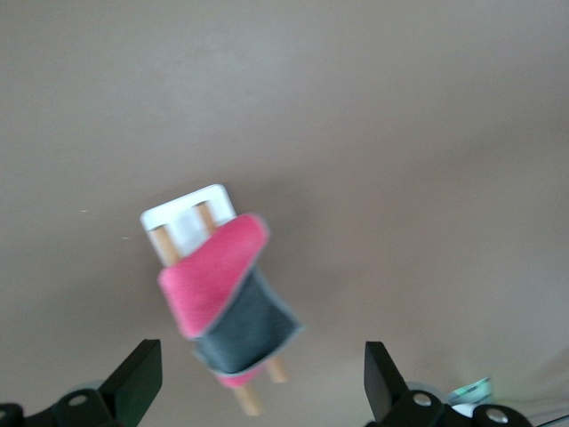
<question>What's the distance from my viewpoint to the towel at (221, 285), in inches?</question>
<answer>13.3 in</answer>
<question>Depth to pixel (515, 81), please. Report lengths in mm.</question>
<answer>519 mm</answer>
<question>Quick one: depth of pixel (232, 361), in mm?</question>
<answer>350 mm</answer>
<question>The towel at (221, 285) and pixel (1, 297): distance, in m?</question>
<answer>0.281 m</answer>
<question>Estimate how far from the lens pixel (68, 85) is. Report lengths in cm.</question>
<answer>37.4 cm</answer>
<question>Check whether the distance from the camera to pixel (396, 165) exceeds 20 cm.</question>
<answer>yes</answer>
